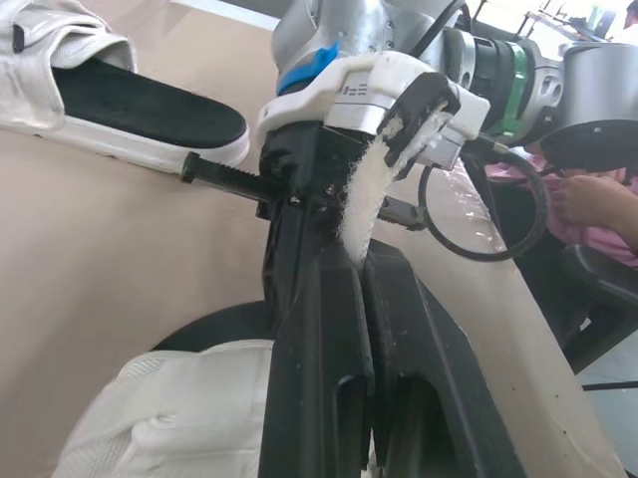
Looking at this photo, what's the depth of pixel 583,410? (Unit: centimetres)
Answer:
Roughly 21.5 cm
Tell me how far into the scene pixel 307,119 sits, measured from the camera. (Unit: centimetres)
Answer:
Roughly 16.6 cm
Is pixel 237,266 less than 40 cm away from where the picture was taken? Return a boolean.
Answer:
True
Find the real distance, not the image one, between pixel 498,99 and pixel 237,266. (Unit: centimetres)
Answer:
Roughly 18.6 cm
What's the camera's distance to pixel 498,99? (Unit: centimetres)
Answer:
Roughly 23.7 cm
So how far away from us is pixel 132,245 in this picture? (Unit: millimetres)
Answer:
Roughly 214 mm
